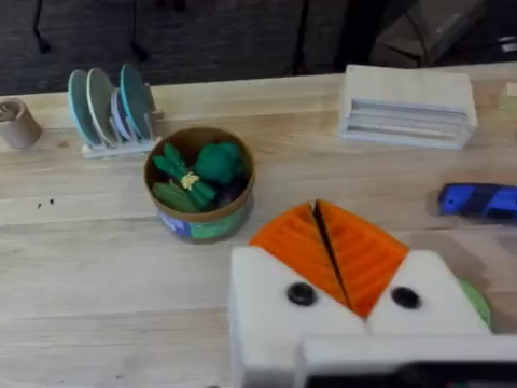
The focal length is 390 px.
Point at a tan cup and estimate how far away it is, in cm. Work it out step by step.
Position in the image: (14, 121)
Edge pixels: (1, 134), (30, 111)
Apparent size = sqrt((30 - 1)**2 + (134 - 111)**2) = 37 px
Physical size ~ 5.7 cm
Depth = focal length * physical size / apparent size = 390 * 5.7 / 37 = 60.1 cm
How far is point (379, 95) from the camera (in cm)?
59.3
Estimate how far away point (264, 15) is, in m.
2.22
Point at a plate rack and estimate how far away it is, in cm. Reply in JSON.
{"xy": [108, 108], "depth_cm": 58.7}
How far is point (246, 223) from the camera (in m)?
0.56
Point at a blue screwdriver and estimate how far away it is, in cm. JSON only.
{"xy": [500, 202], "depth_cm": 50.9}
